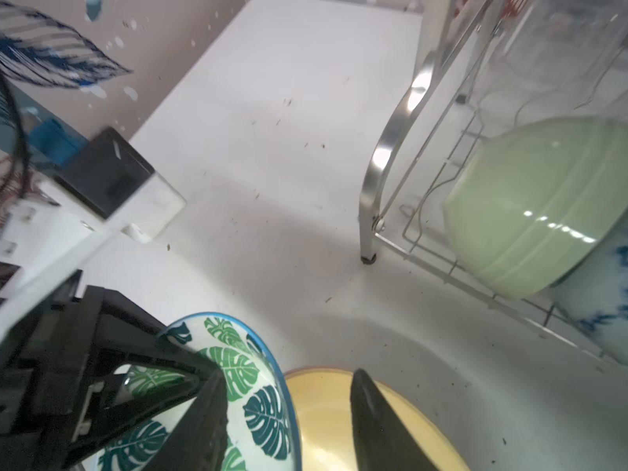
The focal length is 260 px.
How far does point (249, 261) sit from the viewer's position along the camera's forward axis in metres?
0.32

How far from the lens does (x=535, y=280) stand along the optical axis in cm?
16.1

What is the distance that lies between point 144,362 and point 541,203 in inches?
8.55

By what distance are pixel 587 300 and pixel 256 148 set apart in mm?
356

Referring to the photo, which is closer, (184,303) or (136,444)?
(136,444)

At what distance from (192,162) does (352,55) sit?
293 millimetres

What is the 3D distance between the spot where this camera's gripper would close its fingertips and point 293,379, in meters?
0.14

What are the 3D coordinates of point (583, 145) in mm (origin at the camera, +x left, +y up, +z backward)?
(-135, 43, -146)

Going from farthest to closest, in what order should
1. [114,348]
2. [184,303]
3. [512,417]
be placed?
[184,303]
[512,417]
[114,348]

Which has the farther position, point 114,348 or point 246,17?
point 246,17

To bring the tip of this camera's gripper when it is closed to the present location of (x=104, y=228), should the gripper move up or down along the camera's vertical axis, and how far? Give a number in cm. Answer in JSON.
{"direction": "up", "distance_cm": 5.2}

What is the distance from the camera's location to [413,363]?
25.7 centimetres

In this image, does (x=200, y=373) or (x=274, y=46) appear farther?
(x=274, y=46)

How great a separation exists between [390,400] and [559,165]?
0.551 ft

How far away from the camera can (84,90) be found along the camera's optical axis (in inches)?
15.91

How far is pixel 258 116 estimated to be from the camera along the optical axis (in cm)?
40.2

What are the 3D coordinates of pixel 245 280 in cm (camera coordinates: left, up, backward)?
(8.4, -5.0, -31.1)

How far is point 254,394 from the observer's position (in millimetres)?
157

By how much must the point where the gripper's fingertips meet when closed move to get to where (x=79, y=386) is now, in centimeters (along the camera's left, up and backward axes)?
(8.8, -1.0, -0.8)

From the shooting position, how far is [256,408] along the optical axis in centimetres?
15.5

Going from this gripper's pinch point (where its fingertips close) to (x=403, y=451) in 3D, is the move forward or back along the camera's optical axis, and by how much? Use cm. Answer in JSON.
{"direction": "back", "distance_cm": 3.1}

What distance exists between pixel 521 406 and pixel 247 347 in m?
0.24

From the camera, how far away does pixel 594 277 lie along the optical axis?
0.15 metres

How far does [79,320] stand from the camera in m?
0.11

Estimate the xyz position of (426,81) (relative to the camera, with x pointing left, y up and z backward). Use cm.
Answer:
(-6.9, 9.1, -17.2)

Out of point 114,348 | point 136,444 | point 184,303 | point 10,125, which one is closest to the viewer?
point 114,348

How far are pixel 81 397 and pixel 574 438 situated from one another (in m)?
0.33
